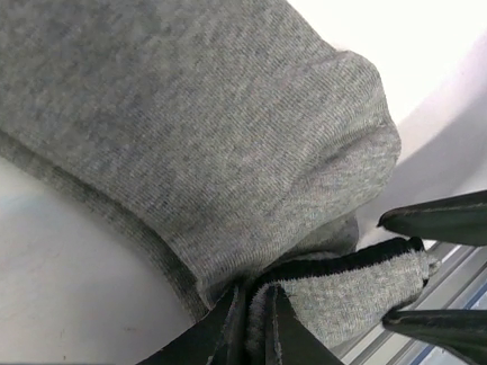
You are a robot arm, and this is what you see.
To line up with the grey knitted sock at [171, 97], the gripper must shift left.
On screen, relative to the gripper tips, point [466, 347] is lower.
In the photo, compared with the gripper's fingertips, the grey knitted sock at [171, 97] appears higher.
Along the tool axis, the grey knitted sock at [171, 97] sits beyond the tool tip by 2 centimetres.
